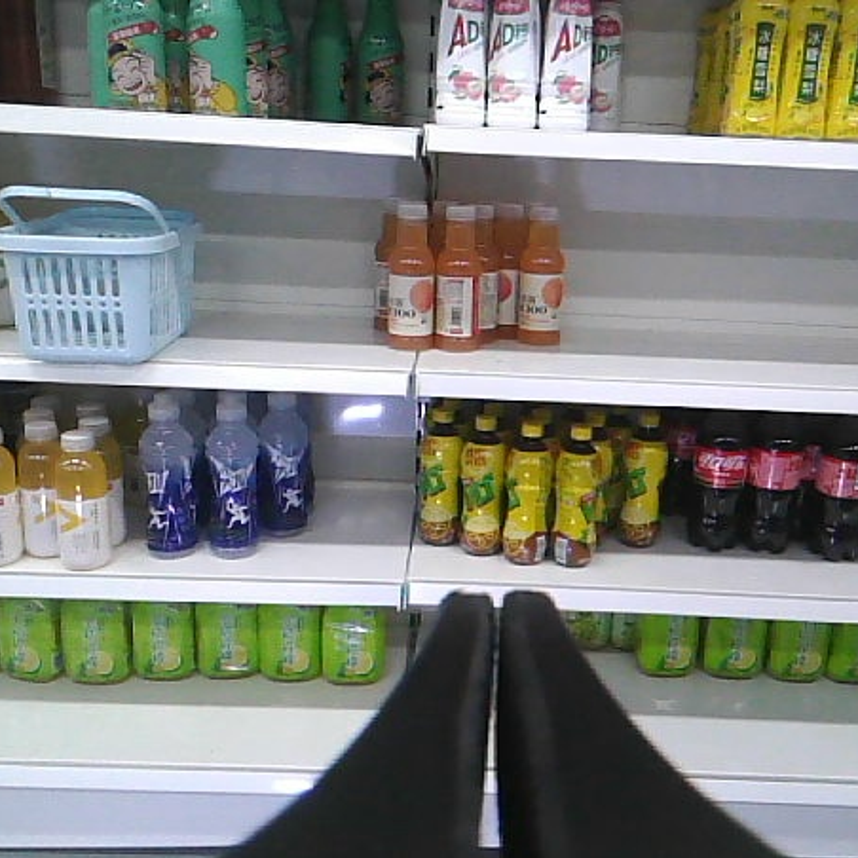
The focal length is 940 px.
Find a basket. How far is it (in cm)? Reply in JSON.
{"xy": [101, 274], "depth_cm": 109.8}
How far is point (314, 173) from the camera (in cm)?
144.6
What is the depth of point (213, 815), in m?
1.323
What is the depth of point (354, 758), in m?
0.078
